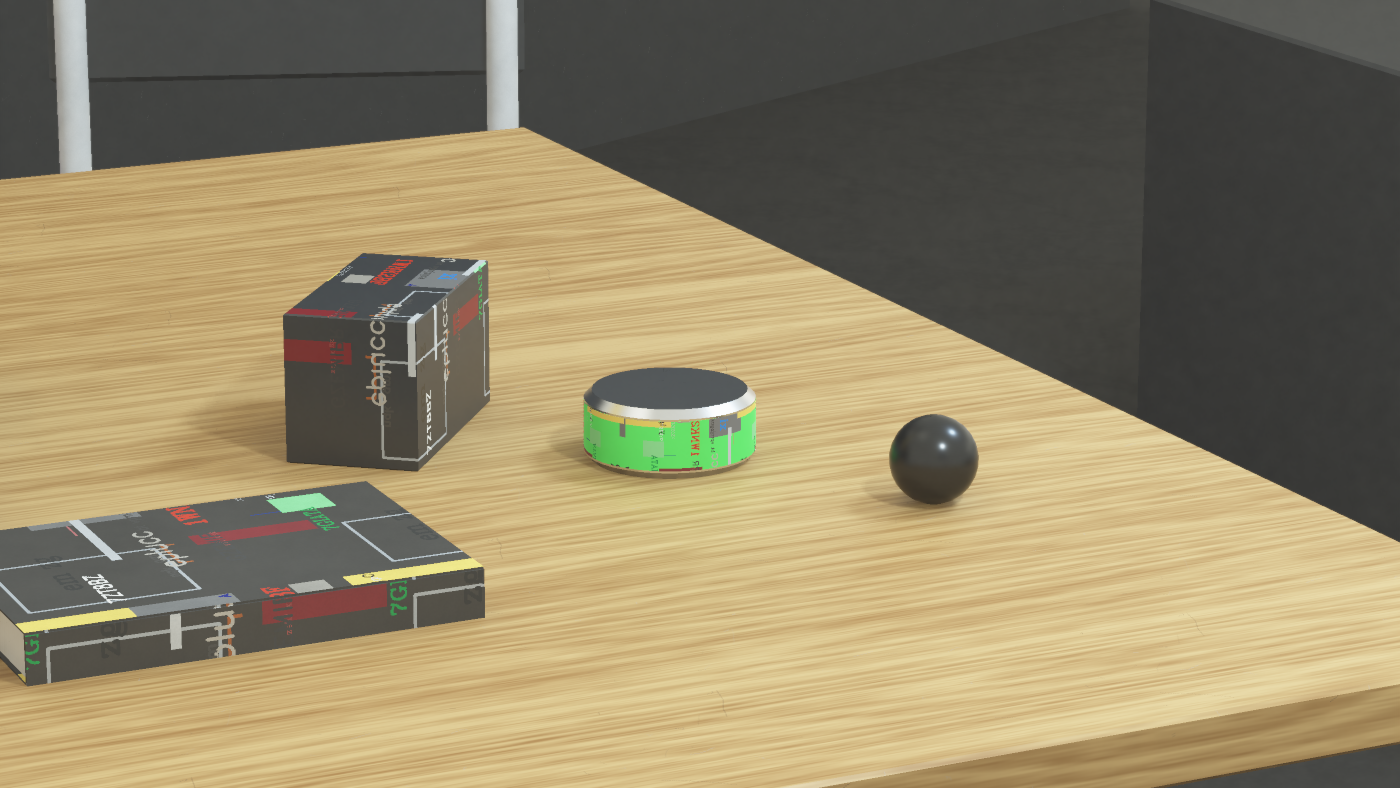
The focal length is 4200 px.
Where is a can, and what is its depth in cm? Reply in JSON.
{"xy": [669, 422], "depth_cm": 203.0}
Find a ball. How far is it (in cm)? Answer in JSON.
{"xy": [933, 459], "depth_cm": 197.9}
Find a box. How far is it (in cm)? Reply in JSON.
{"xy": [386, 361], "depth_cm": 204.1}
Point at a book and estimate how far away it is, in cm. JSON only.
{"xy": [223, 581], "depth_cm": 181.6}
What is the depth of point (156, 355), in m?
2.259
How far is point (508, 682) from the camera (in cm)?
176.1
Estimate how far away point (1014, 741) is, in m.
1.695
